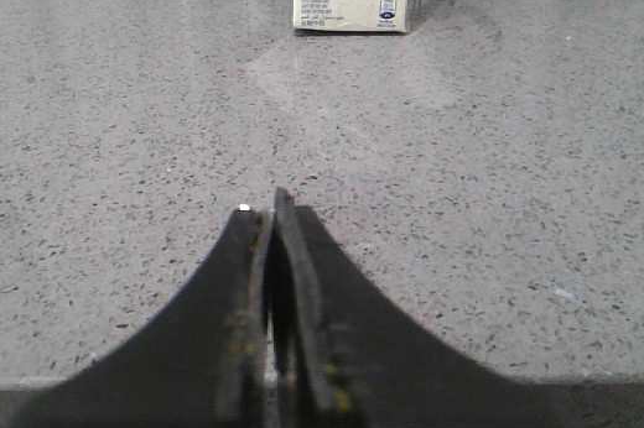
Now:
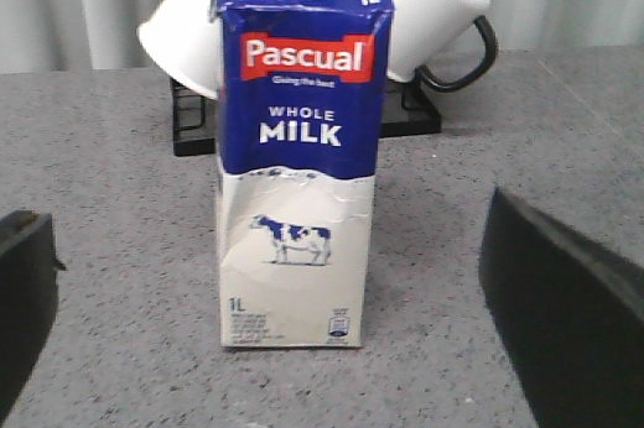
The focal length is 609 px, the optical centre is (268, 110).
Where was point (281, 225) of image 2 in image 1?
out of view
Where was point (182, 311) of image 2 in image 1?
[259, 23]
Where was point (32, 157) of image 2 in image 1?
out of view
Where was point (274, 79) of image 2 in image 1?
out of view
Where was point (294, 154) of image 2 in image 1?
out of view
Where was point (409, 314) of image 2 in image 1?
[447, 23]
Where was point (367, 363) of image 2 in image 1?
[410, 40]
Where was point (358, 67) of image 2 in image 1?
out of view
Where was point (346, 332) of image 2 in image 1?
[393, 13]
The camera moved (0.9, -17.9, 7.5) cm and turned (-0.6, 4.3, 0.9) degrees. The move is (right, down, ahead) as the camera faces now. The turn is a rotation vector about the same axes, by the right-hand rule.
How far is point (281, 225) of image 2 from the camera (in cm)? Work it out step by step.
In image 1: out of view, so can't triangulate
Estimated depth: about 28.2 cm
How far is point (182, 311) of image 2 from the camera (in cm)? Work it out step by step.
In image 1: (259, 23)
Lens distortion: small
With the camera's turn undone = (259, 23) rotated by (0.6, -4.3, -0.9) degrees = (212, 17)
Parallax in y = 17 - 311 = -294 px
Pixels from centre = 17 - 110 = -93 px
Depth = (focal length * move down - pixels from centre * move ahead) / parallax = (609 * (-17.9) - (-93) * 7.5) / (-294) = (-10901.1 - (-697.5)) / (-294) = -10203.6 / (-294) = 34.7 cm
